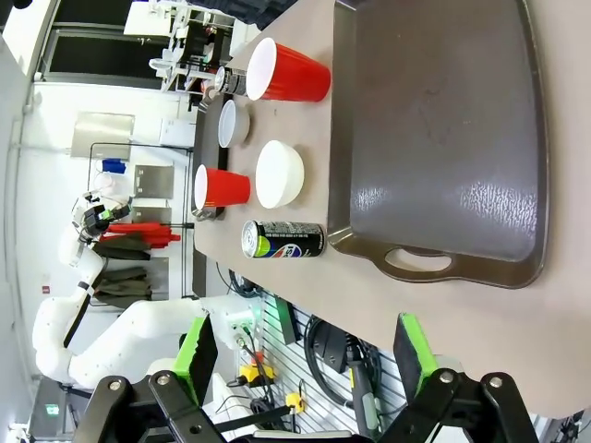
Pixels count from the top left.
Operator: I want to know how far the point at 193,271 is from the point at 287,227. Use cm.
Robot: 399.3 cm
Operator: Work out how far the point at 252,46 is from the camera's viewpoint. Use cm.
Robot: 74.3 cm
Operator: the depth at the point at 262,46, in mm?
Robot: 460 mm
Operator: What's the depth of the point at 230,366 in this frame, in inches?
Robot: 50.2 in
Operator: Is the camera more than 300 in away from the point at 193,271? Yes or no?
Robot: no
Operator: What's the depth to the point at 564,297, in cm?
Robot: 21.0 cm
